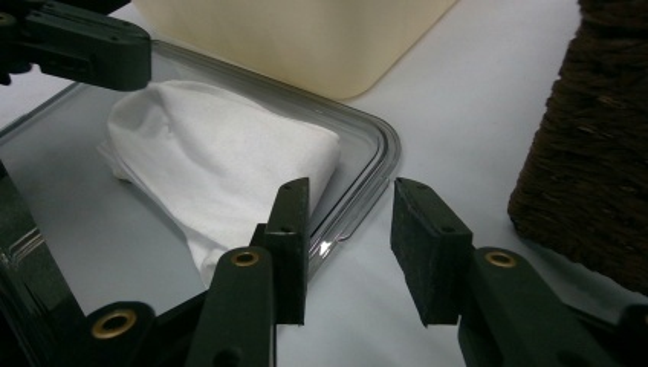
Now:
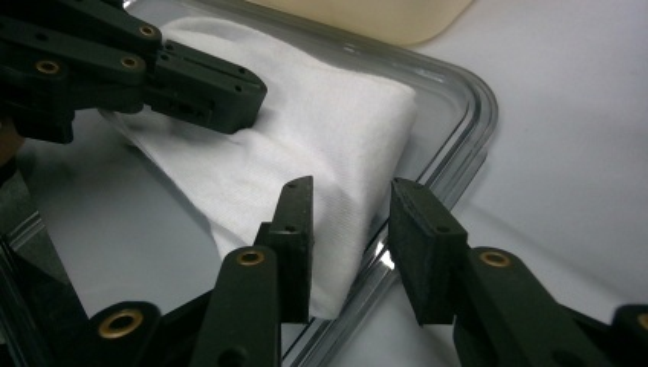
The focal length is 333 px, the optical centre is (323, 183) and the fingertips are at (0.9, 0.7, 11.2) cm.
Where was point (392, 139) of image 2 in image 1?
[320, 168]
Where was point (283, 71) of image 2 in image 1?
[233, 116]
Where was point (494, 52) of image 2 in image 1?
[402, 104]
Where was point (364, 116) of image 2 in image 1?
[301, 151]
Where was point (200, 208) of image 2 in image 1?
[179, 219]
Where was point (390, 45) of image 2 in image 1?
[326, 98]
